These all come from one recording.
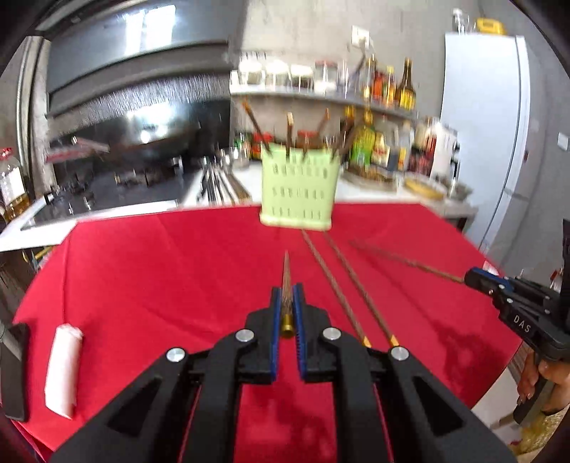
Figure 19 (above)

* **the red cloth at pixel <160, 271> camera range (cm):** 28.8
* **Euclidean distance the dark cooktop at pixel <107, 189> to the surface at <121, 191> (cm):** 9.4
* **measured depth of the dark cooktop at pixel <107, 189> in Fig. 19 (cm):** 53.6
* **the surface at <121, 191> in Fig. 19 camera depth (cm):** 52.1
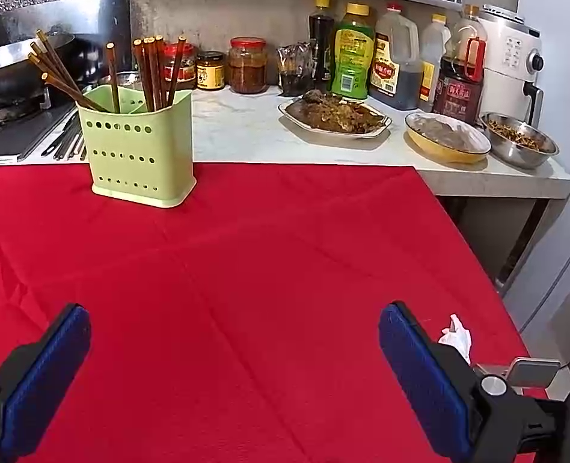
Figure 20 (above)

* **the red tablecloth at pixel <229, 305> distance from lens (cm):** 35.1
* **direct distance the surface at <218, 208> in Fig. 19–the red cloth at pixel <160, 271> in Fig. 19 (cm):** 20.7
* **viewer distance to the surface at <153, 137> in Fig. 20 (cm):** 39.9
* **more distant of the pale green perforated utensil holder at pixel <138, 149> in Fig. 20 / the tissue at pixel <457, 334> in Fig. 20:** pale green perforated utensil holder
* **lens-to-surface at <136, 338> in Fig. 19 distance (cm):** 19.1
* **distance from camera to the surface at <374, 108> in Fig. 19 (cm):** 76.6
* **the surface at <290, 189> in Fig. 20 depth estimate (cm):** 51.8
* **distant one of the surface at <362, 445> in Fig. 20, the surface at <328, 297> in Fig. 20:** surface at <328, 297> in Fig. 20
